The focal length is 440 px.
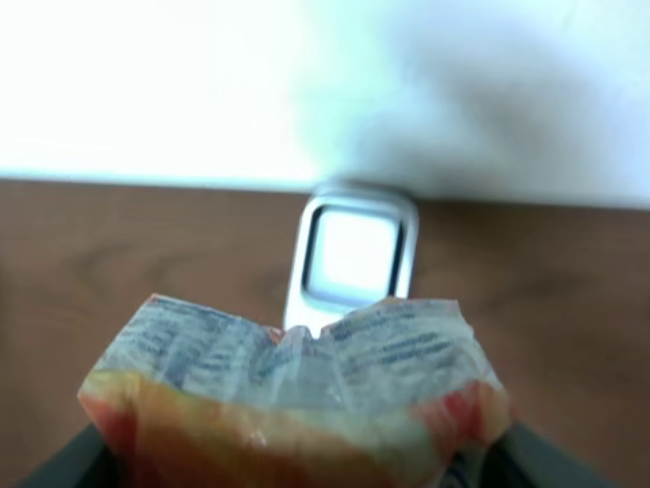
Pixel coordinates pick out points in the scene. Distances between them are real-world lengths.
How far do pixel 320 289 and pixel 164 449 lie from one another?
0.888ft

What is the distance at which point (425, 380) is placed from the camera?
0.227 ft

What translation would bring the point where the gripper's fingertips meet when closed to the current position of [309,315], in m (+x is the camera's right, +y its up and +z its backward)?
(-0.003, -0.019, -0.236)

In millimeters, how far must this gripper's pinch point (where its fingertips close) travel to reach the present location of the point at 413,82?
265

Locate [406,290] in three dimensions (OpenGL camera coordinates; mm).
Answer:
(58, -34, -326)

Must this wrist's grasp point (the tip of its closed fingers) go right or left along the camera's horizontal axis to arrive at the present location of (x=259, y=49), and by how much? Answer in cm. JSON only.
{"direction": "left", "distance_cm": 3.5}

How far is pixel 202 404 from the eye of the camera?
0.06 meters

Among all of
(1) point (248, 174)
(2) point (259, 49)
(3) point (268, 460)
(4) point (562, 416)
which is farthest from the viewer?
(1) point (248, 174)

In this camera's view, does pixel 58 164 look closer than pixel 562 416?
No

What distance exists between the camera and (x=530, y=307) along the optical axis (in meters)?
0.39

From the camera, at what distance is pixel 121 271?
1.413 feet

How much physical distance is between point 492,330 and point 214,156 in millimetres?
294

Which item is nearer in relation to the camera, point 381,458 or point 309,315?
point 381,458

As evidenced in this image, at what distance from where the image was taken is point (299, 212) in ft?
1.44

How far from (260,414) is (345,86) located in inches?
11.30

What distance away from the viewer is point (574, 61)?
27.9cm

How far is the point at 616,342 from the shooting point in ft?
1.23

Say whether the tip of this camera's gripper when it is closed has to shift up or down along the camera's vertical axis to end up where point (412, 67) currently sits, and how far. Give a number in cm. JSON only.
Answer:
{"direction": "up", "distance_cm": 15.1}

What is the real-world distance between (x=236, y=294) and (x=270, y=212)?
0.09m

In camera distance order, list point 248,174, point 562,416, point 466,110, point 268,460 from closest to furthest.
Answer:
point 268,460, point 466,110, point 562,416, point 248,174

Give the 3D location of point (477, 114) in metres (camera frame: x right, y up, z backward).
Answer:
(0.110, 0.094, -0.329)

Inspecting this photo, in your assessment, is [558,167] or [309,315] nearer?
[309,315]

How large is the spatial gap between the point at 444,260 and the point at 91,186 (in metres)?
0.39

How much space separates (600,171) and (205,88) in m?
0.32

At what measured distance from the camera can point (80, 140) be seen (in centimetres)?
41.9

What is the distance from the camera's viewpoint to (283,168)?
1.370 ft

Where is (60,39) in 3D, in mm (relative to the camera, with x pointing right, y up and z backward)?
(-192, 148, -299)
